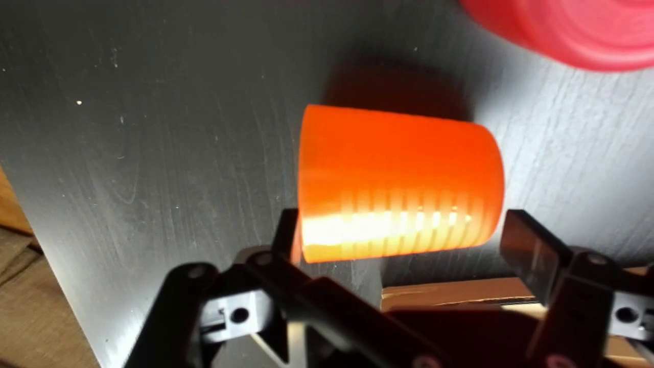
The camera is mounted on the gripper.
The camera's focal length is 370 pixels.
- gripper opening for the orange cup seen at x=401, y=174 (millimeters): 85
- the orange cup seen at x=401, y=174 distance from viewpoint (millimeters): 143
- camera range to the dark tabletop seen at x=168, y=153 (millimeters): 244
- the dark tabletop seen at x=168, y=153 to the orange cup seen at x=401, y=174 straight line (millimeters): 167
